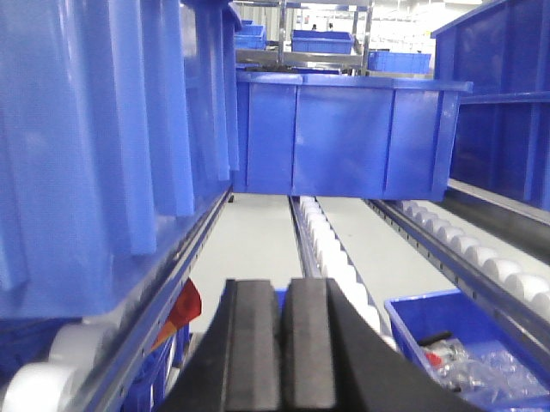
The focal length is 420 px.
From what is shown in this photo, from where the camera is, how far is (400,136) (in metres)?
0.599

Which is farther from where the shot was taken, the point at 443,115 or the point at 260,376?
the point at 443,115

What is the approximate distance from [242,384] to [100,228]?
145 millimetres

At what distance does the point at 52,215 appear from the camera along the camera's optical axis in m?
0.186

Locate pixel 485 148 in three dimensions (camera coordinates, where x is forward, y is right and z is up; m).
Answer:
(0.729, 0.366, 0.074)

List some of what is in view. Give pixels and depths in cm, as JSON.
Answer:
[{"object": "rollers", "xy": [331, 245], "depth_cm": 40.3}]

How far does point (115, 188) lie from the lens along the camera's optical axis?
208 millimetres

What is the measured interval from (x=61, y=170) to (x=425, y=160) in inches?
20.86

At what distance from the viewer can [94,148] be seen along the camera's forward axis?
0.634 feet

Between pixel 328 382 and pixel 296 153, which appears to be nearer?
pixel 328 382

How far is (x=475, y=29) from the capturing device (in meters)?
0.736

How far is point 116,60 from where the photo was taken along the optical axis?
194 millimetres

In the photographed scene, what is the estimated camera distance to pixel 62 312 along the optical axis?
20.2 centimetres

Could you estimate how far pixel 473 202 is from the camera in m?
0.570

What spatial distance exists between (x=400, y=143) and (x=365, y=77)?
10.6cm

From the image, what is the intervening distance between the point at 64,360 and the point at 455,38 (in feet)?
2.709

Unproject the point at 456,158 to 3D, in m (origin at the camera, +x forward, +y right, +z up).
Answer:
(0.817, 0.356, 0.065)

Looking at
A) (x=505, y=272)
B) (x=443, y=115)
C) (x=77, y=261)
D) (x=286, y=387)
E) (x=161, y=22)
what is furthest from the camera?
(x=443, y=115)
